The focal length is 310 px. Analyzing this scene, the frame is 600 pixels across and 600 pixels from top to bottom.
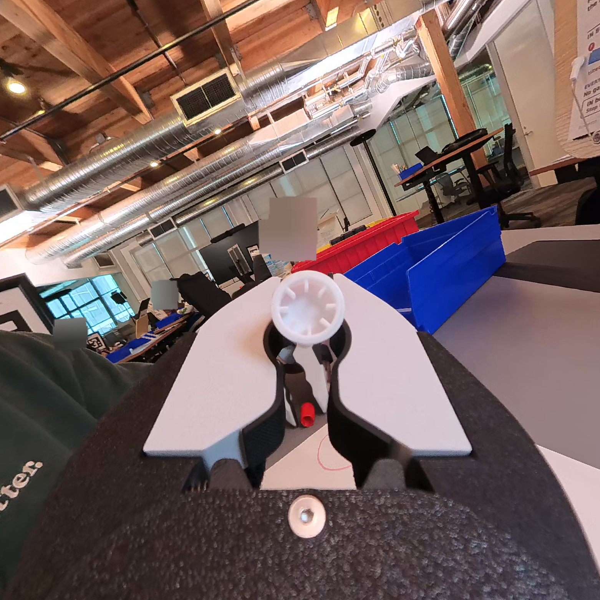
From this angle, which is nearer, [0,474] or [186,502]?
[186,502]

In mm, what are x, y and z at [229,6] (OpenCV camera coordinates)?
(-723, -3027, 3218)

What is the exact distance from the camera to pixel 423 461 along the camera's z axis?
0.200 feet

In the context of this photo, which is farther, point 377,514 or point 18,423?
point 18,423

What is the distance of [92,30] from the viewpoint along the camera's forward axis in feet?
9.304

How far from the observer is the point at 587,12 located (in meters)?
0.290

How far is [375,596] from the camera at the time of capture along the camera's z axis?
0.041 metres

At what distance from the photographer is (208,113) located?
333.1 cm

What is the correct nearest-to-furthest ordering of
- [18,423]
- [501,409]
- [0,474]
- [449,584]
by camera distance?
[449,584] → [501,409] → [0,474] → [18,423]

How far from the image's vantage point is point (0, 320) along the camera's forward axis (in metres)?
0.665

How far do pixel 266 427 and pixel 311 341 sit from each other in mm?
24

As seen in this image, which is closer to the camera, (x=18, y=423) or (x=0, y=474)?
(x=0, y=474)

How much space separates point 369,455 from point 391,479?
12 millimetres

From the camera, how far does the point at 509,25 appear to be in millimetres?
4289

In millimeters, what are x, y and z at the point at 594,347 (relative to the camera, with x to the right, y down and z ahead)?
(258, 42, 263)

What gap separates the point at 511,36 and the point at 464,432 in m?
6.444

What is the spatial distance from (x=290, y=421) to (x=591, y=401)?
0.917ft

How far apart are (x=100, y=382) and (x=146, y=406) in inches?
17.09

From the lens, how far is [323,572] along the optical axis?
44 millimetres

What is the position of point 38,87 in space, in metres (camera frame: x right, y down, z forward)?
(-2.543, -2.067, 3.087)

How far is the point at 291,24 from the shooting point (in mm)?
3766

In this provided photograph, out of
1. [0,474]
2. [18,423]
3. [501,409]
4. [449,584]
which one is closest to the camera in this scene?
[449,584]

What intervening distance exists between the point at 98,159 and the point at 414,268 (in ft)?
14.056
